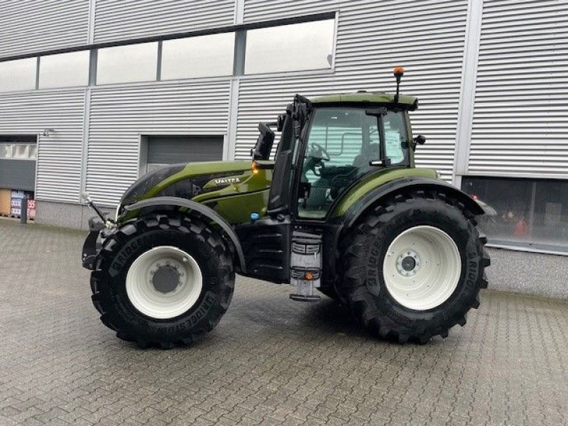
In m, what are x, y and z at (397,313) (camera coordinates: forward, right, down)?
(4.16, 1.06, 0.94)

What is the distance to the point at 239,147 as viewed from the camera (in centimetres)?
1036

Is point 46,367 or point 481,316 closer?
point 46,367

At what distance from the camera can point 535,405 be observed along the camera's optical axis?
322cm

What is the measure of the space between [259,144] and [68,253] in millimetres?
6639

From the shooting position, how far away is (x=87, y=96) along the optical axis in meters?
12.8

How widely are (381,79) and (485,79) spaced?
1931mm

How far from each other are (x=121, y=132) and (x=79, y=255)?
4360 mm

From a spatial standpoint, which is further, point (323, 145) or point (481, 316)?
point (481, 316)

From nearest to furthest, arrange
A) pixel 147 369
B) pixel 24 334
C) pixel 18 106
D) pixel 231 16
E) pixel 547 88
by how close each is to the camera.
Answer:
pixel 147 369 → pixel 24 334 → pixel 547 88 → pixel 231 16 → pixel 18 106

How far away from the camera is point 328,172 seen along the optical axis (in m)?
4.48

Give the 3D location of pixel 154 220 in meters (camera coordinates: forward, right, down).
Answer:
(3.93, -1.14, 0.07)

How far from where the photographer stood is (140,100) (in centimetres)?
1177

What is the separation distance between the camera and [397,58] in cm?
854

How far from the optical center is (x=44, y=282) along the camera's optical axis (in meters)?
6.55

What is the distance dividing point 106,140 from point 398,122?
32.9 ft

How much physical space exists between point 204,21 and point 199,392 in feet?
31.8

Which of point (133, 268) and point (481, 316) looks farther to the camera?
point (481, 316)

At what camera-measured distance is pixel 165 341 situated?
3.88 m

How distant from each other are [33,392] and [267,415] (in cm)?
164

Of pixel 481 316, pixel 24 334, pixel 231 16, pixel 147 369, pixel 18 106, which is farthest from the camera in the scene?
pixel 18 106

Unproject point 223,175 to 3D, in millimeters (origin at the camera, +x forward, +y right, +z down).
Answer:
(4441, -605, -378)

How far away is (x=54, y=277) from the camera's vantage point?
22.7 ft
